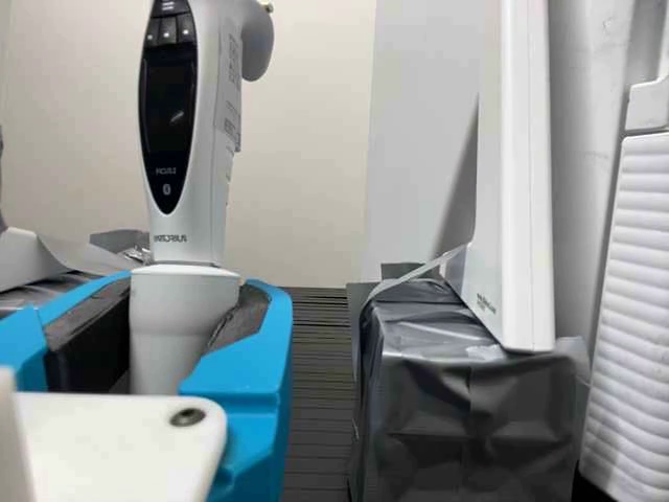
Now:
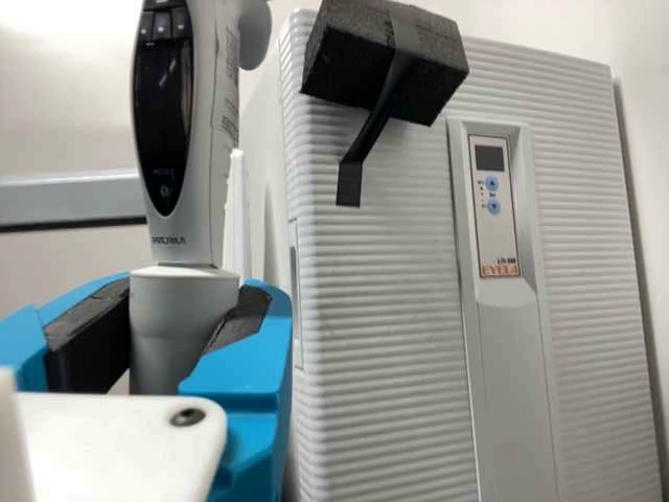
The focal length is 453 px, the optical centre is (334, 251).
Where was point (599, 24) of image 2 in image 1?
out of view
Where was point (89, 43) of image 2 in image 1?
out of view
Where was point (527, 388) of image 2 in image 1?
out of view
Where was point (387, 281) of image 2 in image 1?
out of view
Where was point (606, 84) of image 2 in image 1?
out of view
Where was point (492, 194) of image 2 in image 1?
out of view
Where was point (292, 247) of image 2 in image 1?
out of view
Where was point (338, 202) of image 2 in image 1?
out of view
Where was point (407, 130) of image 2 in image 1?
out of view
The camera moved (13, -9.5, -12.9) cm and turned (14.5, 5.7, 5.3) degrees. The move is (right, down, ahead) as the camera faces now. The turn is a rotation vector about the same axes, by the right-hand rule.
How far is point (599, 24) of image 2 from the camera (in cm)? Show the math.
Match in image 1: out of view, so can't triangulate
Depth ~ 46.6 cm
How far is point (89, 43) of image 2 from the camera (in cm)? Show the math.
Match in image 1: out of view, so can't triangulate
Depth ~ 100.8 cm
